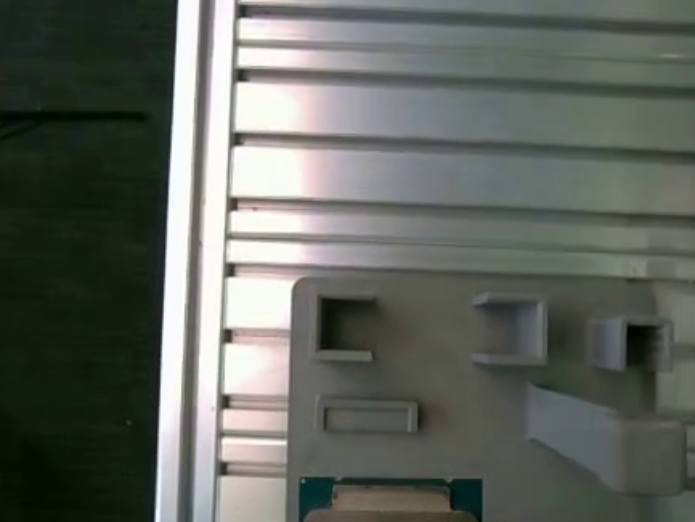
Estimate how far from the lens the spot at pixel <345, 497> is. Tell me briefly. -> Seen from the camera, the spot at pixel <345, 497> lies at a depth of 155 mm.
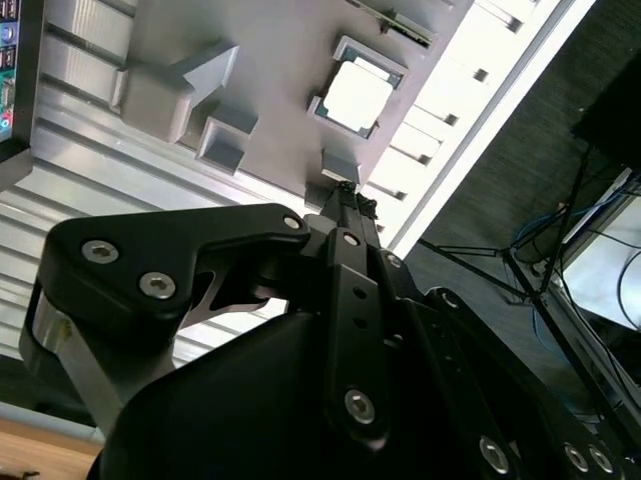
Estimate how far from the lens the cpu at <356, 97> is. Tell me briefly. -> Seen from the camera, the cpu at <356, 97> lies at a depth of 302 mm.
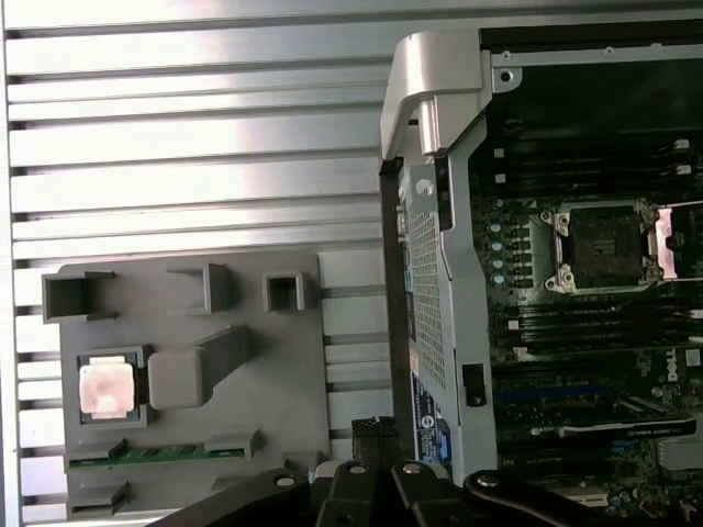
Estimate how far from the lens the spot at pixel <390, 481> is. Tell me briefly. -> Seen from the camera, the spot at pixel <390, 481> lies at a depth of 113 mm.
